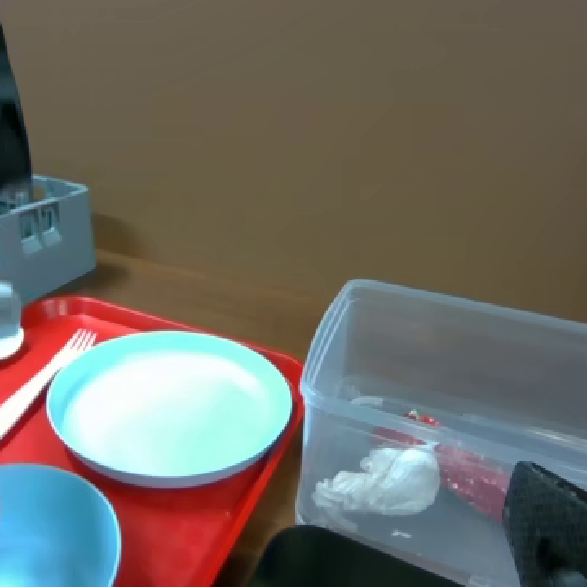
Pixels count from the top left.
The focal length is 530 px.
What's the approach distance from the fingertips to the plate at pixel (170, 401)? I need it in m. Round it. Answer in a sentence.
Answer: To be level with the plate at pixel (170, 401), the gripper must still advance 0.27 meters.
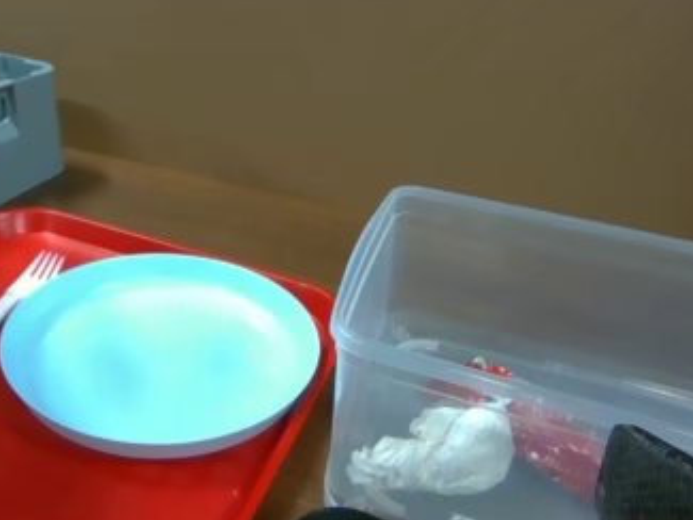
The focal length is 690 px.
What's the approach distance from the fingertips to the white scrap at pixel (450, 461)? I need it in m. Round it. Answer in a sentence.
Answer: To be level with the white scrap at pixel (450, 461), the gripper must still advance 0.14 meters.
